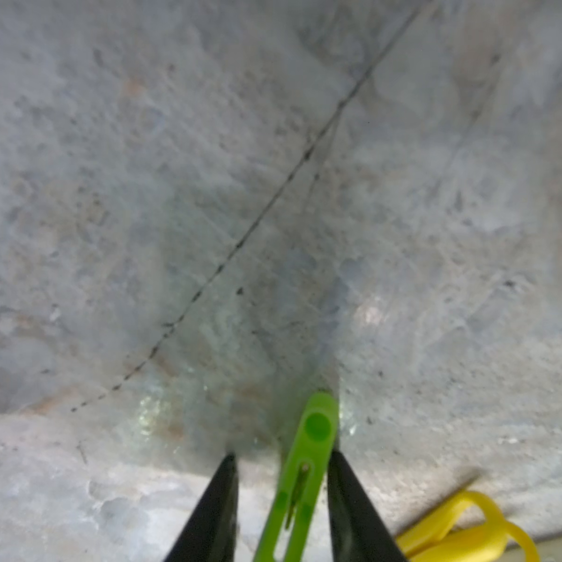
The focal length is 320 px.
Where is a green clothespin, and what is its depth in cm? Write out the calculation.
Location: (305, 467)
Endpoints: (280, 474), (321, 486)
Apparent size = √((321 - 280)² + (486 - 474)²) = 43 px
True size ≈ 1.1 cm
Distance = focal length · true size / apparent size = 320 · 1.1 / 43 = 8.2 cm
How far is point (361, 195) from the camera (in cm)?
6.2
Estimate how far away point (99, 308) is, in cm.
7.0
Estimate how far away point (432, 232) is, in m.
0.066
